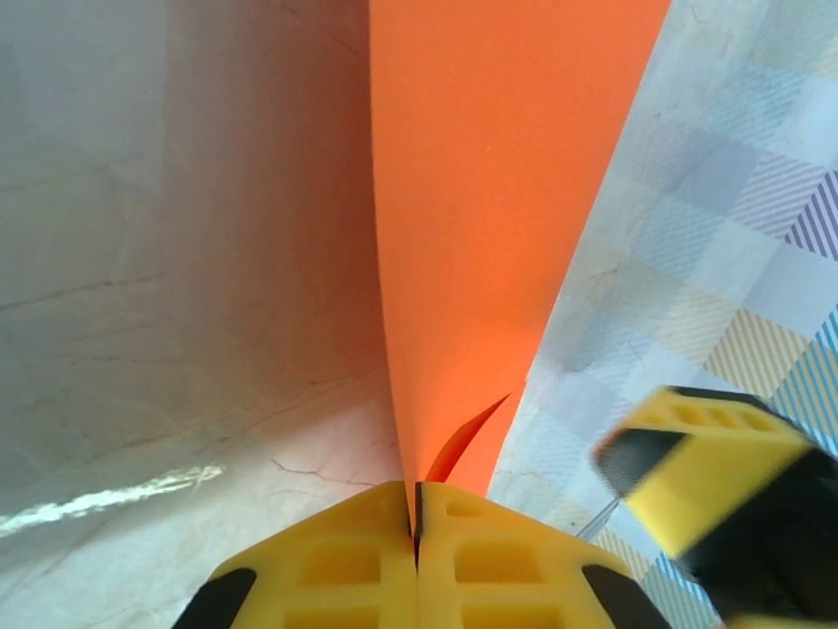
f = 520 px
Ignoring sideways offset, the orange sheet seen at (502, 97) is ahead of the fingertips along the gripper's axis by 3.0 cm.
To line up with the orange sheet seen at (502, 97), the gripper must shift right.
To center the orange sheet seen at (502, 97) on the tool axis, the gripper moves 1.5 cm to the right and 6.7 cm up.
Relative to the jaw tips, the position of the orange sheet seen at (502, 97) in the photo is higher.
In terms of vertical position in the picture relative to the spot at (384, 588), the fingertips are further up.
